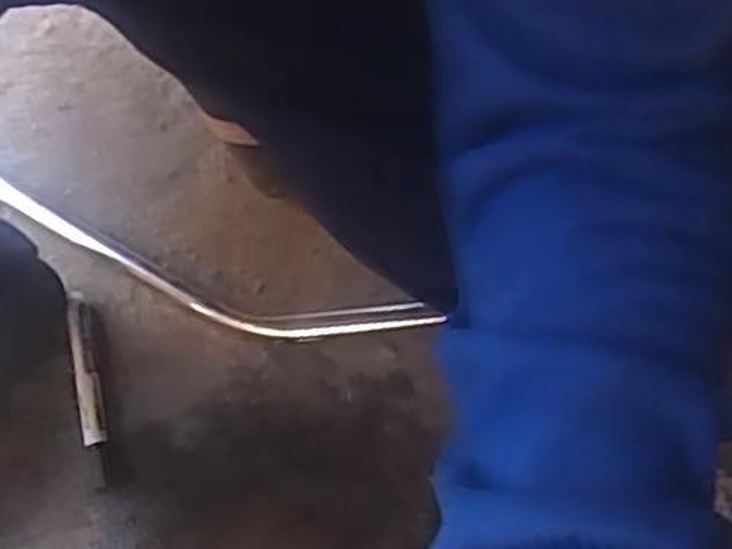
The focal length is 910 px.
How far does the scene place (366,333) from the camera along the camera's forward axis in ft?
2.15

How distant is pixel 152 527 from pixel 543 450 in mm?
425

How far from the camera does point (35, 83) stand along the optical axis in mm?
746

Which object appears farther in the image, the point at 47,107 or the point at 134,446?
the point at 47,107

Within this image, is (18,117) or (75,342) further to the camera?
(18,117)

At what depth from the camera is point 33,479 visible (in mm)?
611

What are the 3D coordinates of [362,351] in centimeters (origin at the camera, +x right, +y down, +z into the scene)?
(-0.3, 5.5, 64.9)

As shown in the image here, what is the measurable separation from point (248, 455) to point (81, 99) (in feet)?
1.08

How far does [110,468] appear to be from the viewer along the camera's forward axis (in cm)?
60.8

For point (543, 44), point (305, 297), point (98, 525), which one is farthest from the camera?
point (305, 297)

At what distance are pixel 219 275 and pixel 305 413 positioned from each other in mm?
125

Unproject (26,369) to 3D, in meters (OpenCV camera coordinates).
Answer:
(-0.229, 0.064, 0.615)

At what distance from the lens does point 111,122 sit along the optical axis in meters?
0.73

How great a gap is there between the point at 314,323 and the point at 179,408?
0.11 m

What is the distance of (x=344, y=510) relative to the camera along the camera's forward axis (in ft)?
1.96

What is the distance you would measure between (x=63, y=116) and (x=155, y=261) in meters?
0.16

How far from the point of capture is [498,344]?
0.27 meters

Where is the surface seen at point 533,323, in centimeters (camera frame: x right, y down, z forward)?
(4.8, 1.4, 26.3)

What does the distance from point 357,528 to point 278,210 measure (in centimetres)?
24.6

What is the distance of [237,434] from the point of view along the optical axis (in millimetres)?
624

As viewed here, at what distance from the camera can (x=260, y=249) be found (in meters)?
0.68

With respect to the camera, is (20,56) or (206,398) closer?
(206,398)

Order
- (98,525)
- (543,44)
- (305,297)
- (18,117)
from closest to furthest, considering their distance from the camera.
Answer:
1. (543,44)
2. (98,525)
3. (305,297)
4. (18,117)
